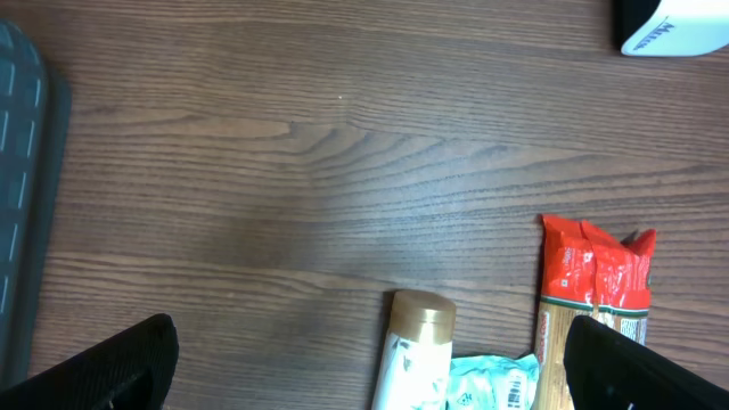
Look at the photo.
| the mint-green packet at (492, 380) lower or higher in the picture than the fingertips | lower |
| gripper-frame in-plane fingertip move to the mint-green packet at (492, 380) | 9.8 cm to the right; 17.2 cm down |
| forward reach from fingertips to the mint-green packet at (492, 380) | 12.3 cm |
